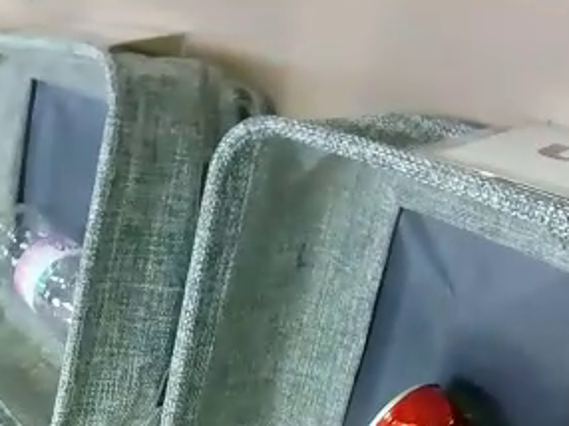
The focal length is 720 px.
From this vantage point, how far off is the Can basket at <253, 317>? I need it in mm. Roughly is fine. Just the number.
327

So how far away from us is the spot at <197, 347> in this picture? I need it in mm. Roughly is fine. Just the number.
299

Does the camera see the spot at <152, 26> at a greater distance than the spot at <156, 353>?
Yep

Which lies at a shorter distance from the camera: the spot at <406, 92> or the spot at <548, 130>?
spot at <548, 130>

